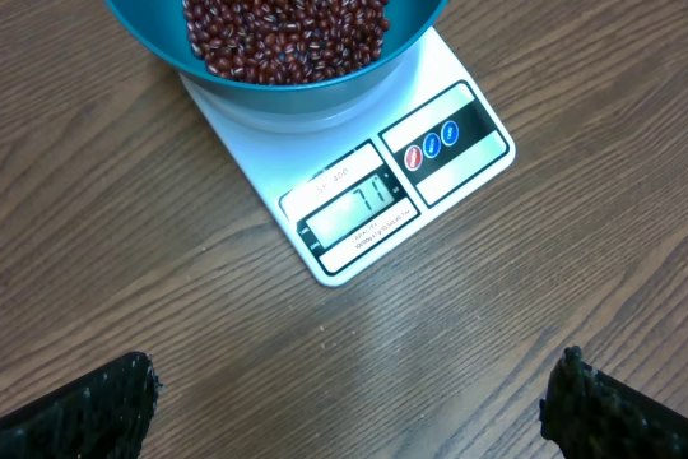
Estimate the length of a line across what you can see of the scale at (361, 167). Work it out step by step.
Actual size: about 15.0 cm
Edge pixels: (254, 186), (451, 52)
Apparent size = sqrt((451 - 254)^2 + (186 - 52)^2) = 238 px
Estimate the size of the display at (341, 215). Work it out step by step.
Actual size: about 5.1 cm
Edge pixels: (315, 234), (385, 186)
Apparent size = sqrt((385 - 315)^2 + (234 - 186)^2) = 85 px
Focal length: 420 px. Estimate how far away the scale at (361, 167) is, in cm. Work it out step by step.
Depth = focal length * actual size / apparent size = 420 * 15.0 / 238 = 26.5 cm
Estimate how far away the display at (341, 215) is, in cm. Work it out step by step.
Depth = focal length * actual size / apparent size = 420 * 5.1 / 85 = 25.2 cm
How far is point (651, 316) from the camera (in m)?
0.269
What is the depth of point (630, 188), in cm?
28.2
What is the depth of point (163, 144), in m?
0.264
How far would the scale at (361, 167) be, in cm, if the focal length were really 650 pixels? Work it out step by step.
Depth = focal length * actual size / apparent size = 650 * 15.0 / 238 = 41.0 cm
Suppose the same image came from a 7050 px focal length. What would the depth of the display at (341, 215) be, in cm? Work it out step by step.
Depth = focal length * actual size / apparent size = 7050 * 5.1 / 85 = 423.0 cm
